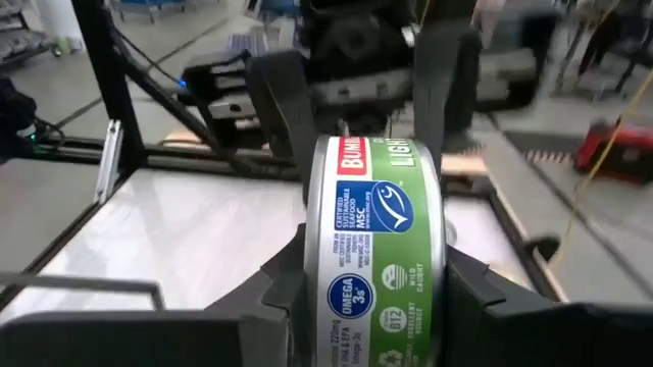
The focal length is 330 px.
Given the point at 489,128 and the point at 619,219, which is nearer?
the point at 619,219

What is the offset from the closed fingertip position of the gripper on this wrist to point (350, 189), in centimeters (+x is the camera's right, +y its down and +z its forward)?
(-0.6, -1.7, -2.7)

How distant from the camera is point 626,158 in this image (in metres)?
2.23

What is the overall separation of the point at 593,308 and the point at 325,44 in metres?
0.16

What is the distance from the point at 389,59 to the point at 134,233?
51.5 centimetres

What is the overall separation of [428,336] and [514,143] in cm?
306.8

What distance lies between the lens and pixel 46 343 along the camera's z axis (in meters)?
0.03

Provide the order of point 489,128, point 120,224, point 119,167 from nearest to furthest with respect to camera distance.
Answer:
1. point 120,224
2. point 119,167
3. point 489,128

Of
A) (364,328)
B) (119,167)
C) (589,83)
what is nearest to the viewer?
(364,328)

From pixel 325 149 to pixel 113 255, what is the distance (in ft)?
1.72

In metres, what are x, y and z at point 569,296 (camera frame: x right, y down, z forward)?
(1.103, 0.515, 1.507)

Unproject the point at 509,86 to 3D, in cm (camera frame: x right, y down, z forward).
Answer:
(9.6, -5.3, 17.7)

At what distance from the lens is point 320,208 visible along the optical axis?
7.9 cm

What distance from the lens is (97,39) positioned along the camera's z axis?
51.1cm

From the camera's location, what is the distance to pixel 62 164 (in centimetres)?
66.8

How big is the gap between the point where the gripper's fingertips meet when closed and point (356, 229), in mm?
35

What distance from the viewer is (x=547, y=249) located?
0.54 meters

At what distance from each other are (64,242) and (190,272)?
212 millimetres

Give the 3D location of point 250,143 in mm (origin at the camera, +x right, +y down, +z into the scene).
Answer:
(-50, -26, 203)

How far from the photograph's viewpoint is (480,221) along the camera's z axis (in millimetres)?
609

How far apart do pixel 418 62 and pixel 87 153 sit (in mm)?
756

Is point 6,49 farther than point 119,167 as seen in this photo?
Yes

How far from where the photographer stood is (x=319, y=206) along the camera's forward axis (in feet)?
0.26

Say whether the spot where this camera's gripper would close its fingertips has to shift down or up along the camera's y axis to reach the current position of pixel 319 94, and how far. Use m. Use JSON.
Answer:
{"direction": "up", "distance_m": 0.067}

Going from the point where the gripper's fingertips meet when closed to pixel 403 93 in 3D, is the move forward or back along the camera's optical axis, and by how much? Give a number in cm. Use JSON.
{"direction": "forward", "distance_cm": 7.0}

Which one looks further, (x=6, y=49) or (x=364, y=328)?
(x=6, y=49)

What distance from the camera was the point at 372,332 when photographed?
7.3 centimetres
